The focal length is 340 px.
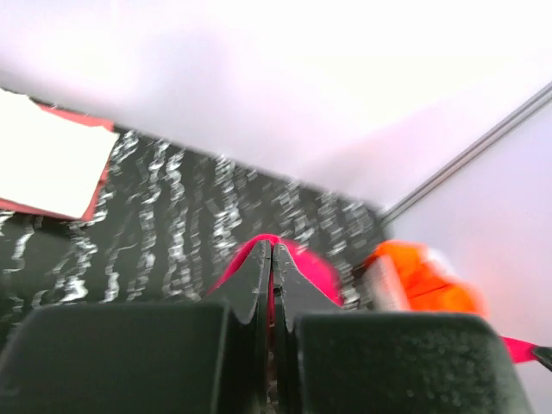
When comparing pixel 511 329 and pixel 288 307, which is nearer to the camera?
pixel 288 307

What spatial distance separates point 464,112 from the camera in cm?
87.1

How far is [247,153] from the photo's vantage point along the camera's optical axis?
0.90 metres

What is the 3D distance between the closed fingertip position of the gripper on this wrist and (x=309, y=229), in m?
0.76

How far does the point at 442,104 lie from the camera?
33.10 inches

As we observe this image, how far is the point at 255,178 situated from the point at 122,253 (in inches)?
16.38

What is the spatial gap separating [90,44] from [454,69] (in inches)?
30.22

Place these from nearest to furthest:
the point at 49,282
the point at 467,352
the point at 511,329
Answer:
the point at 467,352
the point at 49,282
the point at 511,329

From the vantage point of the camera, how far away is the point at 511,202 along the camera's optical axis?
870 millimetres

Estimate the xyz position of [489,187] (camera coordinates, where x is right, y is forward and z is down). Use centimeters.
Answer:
(59.0, 92.6, -6.3)

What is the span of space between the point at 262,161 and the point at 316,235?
24.9cm

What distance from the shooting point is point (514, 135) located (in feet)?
2.95

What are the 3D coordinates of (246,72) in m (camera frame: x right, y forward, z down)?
(-0.066, 0.708, -0.290)

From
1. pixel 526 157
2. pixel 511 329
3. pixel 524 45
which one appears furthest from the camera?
pixel 526 157

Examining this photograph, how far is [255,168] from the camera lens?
941mm

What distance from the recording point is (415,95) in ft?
2.65

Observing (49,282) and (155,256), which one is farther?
(155,256)

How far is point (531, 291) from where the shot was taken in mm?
790

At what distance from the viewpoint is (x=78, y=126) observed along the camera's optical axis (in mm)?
665

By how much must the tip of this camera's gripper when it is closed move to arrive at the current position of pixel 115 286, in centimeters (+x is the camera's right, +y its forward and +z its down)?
(-27.1, 41.2, 11.0)

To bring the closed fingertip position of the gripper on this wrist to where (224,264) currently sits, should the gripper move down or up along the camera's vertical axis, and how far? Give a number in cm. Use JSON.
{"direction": "down", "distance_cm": 9.4}

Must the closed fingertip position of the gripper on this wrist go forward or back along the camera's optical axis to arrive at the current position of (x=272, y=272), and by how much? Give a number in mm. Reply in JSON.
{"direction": "back", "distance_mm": 39}

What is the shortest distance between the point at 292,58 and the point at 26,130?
523mm

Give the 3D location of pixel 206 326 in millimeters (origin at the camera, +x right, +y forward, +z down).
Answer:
(-7, 34, 12)

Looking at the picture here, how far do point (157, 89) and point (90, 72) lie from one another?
12.8cm

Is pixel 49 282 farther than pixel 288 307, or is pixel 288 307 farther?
pixel 49 282

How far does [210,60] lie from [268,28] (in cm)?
13.4
